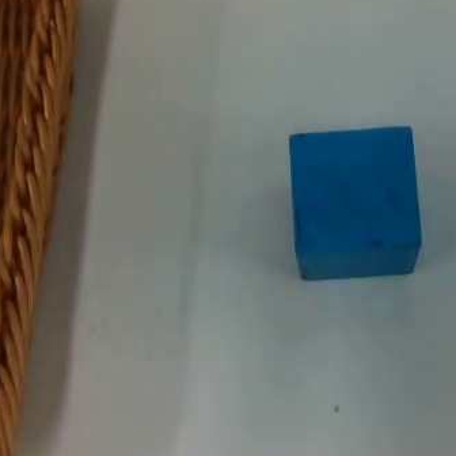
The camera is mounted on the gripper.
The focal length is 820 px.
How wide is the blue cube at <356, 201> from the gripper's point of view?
about 4.8 cm
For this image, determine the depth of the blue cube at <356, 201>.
about 31.9 cm
